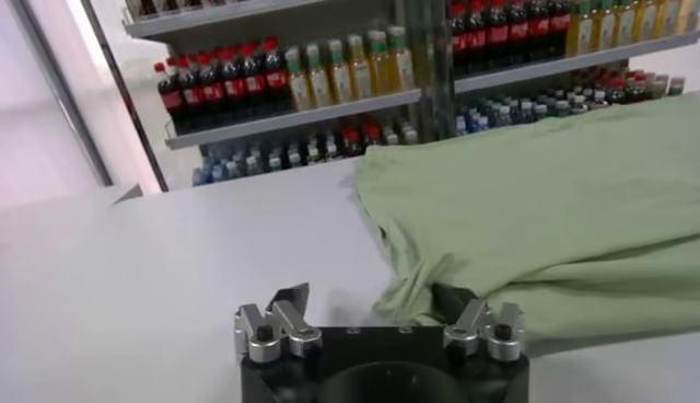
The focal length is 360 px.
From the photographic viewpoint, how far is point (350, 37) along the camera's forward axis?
46.74 inches

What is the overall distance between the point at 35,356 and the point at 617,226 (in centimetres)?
42.0

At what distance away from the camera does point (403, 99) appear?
4.001ft

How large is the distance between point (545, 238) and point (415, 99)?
3.414ft

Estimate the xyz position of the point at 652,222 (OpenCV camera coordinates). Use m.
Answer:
(0.222, 0.011, 0.262)

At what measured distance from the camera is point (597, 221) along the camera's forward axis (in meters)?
0.275

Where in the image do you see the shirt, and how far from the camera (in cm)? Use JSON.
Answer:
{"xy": [546, 207], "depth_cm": 30.3}

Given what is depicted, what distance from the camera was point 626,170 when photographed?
13.08 inches

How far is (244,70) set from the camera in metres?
1.176

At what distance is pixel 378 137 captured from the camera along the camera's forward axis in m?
1.287

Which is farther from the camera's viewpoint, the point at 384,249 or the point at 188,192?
the point at 188,192

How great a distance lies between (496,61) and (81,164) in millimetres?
2036

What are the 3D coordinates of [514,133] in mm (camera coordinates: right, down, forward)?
(198, -89, 433)

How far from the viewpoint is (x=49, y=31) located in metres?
1.657

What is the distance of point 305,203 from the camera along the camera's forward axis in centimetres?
39.0

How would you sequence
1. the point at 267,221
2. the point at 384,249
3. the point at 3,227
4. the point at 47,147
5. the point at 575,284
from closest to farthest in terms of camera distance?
the point at 575,284, the point at 384,249, the point at 267,221, the point at 3,227, the point at 47,147

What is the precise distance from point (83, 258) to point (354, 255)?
0.277m

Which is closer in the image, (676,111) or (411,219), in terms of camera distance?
(411,219)
